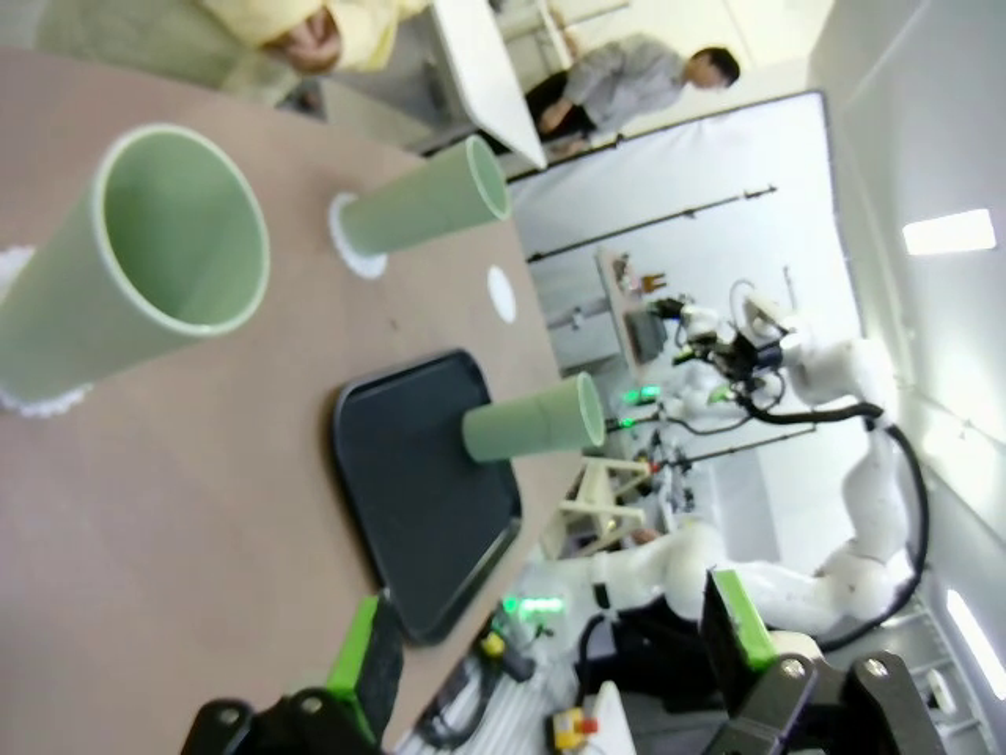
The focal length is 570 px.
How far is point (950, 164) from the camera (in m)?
2.020
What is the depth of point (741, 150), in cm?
246.2
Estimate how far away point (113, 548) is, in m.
0.265
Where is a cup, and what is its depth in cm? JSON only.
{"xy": [154, 266], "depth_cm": 23.5}
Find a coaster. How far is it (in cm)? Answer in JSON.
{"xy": [368, 266], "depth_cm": 59.5}
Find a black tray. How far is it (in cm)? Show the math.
Position in the image: (434, 511)
Edge pixels: (393, 371), (466, 604)
Size in the image = √((466 − 393)² + (604 − 371)²) = 244 px
Actual size ≈ 26.2 cm
Depth = focal length × actual size / size in the image = 570 × 26.2 / 244 = 61.2 cm
